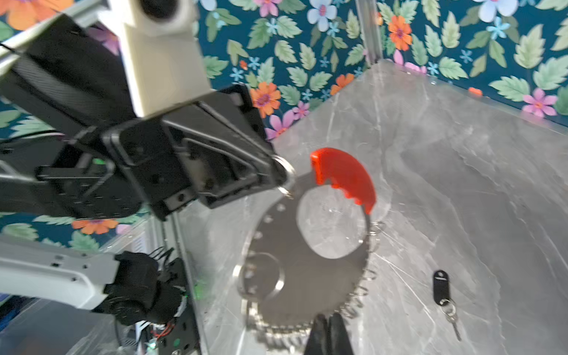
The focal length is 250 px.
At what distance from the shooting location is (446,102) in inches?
20.56

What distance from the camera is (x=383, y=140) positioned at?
53.9 cm

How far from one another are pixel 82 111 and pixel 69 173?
7.0 centimetres

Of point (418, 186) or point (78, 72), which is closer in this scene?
point (78, 72)

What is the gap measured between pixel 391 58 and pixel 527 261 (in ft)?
2.061

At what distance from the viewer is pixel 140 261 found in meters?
0.448

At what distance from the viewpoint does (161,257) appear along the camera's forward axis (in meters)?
0.606

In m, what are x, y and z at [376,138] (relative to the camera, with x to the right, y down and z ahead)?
(0.219, -0.085, 0.553)

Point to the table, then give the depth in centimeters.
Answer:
(511, 208), 33.8 centimeters

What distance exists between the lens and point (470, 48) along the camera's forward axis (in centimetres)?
48.2

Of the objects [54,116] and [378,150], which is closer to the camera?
[54,116]

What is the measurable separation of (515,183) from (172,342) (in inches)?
25.44

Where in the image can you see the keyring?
(441, 287)

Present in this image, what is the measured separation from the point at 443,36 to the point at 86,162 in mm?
673

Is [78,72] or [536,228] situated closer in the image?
[78,72]

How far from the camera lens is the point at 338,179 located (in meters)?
0.147

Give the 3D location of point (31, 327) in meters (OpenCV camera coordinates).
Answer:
(-0.563, 0.321, 0.672)

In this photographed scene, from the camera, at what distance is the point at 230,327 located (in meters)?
0.449

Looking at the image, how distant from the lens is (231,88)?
0.214 metres
